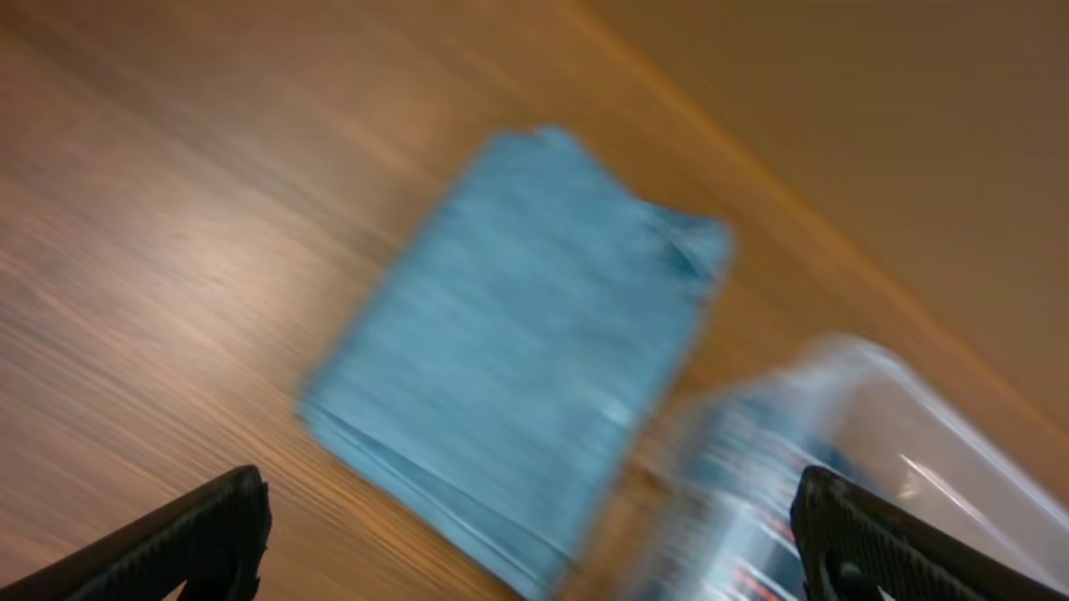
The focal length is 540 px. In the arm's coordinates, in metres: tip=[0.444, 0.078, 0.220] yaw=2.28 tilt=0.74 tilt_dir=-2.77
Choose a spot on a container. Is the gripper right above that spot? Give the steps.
Container: pixel (844, 411)
Spot straight below the gripper: (422, 449)
Offset right in the image ≈ 0.219 m
Offset up in the image ≈ 0.022 m
Image right, in the arm's axes = (cos(yaw), sin(yaw)) = (cos(2.28), sin(2.28)) = (-0.651, 0.759)
Image up, in the arm's axes = (-sin(yaw), cos(yaw)) = (-0.759, -0.651)
Move = offset right · image right + offset up · image up = 0.219 · (-0.651, 0.759) + 0.022 · (-0.759, -0.651) = (-0.159, 0.152) m
Target = tip + move = (0.444, 0.078) + (-0.159, 0.152) = (0.285, 0.230) m
Distance to move = √((-0.159)² + 0.152²) = 0.220 m
Lined up (within 0.02 m)? 0.220 ≥ 0.02, so no
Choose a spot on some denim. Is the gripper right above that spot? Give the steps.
Denim: pixel (491, 381)
Spot straight below the gripper: (422, 449)
Offset right in the image ≈ 0.034 m
Offset up in the image ≈ 0.035 m
Image right, in the arm's axes = (cos(yaw), sin(yaw)) = (cos(2.28), sin(2.28)) = (-0.651, 0.759)
Image up, in the arm's axes = (-sin(yaw), cos(yaw)) = (-0.759, -0.651)
Move = offset right · image right + offset up · image up = 0.034 · (-0.651, 0.759) + 0.035 · (-0.759, -0.651) = (-0.049, 0.003) m
Target = tip + move = (0.444, 0.078) + (-0.049, 0.003) = (0.395, 0.081) m
Distance to move = √((-0.049)² + 0.003²) = 0.049 m
Lined up (within 0.02 m)? 0.049 ≥ 0.02, so no
